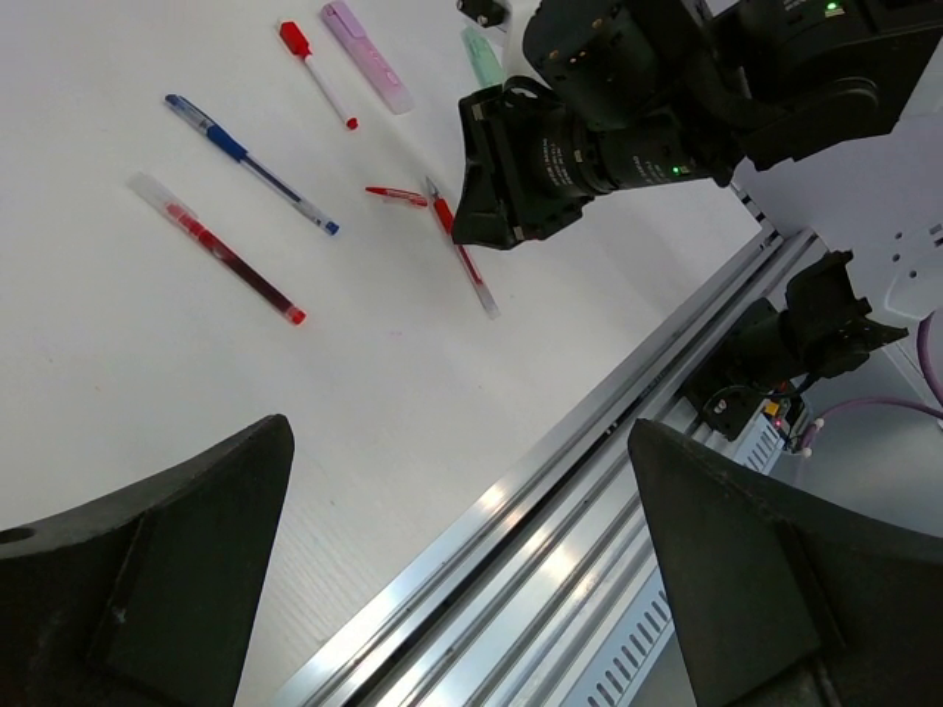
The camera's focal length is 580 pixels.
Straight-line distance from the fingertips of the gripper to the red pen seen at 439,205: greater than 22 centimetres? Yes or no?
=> yes
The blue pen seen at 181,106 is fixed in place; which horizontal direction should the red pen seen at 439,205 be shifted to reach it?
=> left
